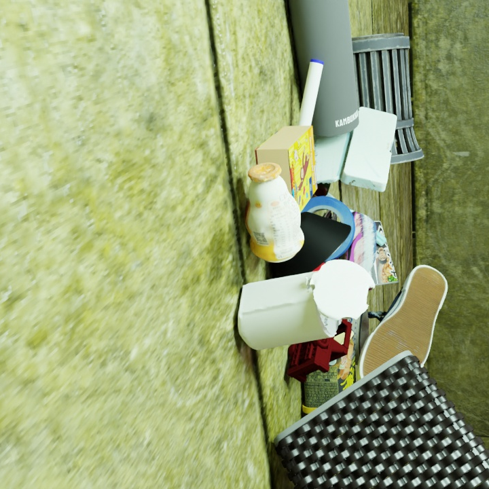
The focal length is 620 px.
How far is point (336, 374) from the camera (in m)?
0.966
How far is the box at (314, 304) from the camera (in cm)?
67.4
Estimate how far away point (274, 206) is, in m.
0.661
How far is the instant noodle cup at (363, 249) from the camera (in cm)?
120.9
